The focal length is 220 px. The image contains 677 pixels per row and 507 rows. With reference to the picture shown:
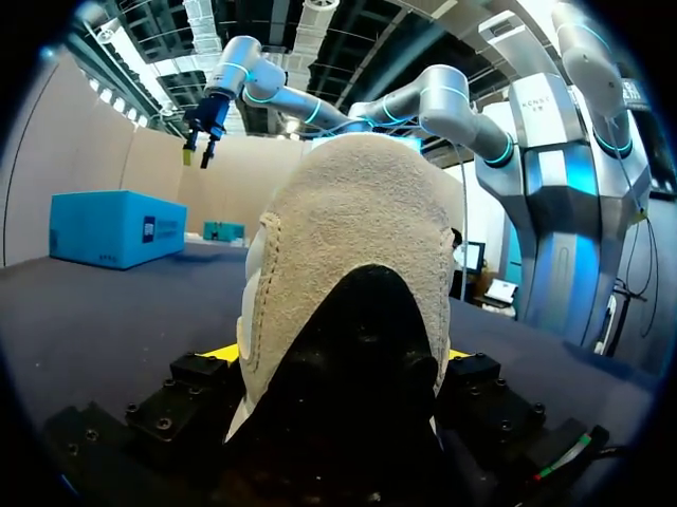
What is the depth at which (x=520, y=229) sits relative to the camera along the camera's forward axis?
20.18 inches

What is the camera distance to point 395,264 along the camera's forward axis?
6.3cm

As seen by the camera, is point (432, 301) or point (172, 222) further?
point (172, 222)

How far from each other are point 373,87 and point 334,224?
4.571m

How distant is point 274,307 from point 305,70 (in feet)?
17.325

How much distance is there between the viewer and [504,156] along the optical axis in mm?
447

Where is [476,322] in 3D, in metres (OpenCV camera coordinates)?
(0.204, 0.093, 0.271)

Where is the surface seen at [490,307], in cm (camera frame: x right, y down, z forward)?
(131.8, 42.4, 156.4)

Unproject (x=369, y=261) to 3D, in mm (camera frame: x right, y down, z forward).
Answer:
(9, 1, 63)

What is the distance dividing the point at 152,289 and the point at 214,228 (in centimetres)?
178.3

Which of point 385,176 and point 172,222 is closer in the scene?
point 385,176

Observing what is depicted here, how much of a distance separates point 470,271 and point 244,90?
2475mm

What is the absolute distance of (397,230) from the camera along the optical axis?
6.5 centimetres

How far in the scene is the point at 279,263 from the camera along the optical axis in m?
0.064

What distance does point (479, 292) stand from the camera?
7.220 feet

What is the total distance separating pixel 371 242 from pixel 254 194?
2.457m

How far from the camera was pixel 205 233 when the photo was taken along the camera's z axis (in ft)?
5.750

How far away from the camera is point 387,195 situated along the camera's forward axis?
6.6cm

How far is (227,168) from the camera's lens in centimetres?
217.1

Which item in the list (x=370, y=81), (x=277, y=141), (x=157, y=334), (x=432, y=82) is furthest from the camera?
(x=370, y=81)

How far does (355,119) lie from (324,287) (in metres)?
0.787

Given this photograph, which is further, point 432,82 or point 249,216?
point 249,216

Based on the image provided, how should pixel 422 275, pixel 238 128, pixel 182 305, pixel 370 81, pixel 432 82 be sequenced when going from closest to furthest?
pixel 422 275 → pixel 182 305 → pixel 432 82 → pixel 370 81 → pixel 238 128
